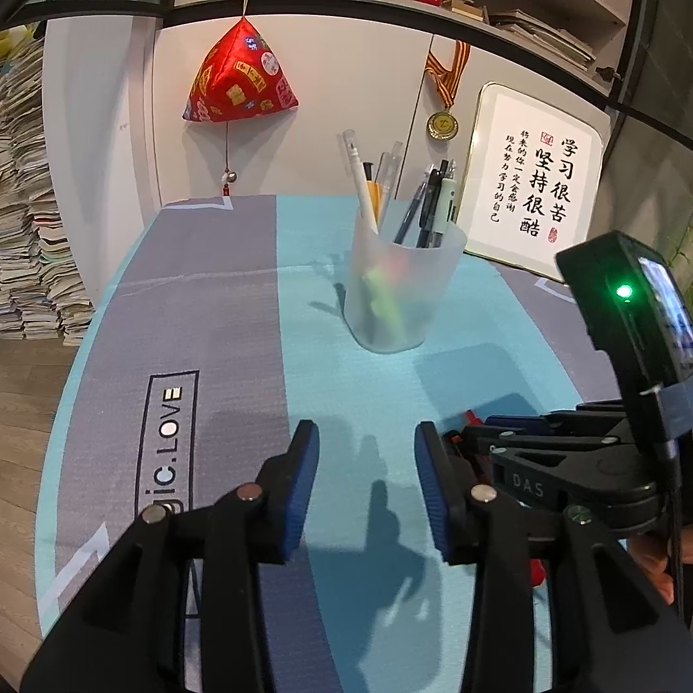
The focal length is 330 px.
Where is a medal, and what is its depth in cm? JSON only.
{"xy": [441, 126], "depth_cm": 53.4}
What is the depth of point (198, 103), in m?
0.357
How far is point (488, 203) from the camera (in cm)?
35.6
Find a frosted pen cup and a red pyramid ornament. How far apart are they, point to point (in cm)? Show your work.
Frosted pen cup: at (396, 284), depth ≈ 20.3 cm
Red pyramid ornament: at (240, 80), depth ≈ 31.8 cm
Gap in the image plane ≈ 39.4 cm
Depth gap = 31.8 - 20.3 = 11.5 cm
Straight-line distance = √(gap in the image plane² + depth gap²) = √(39.4² + 11.5²) = 41.0 cm
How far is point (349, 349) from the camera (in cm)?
24.8
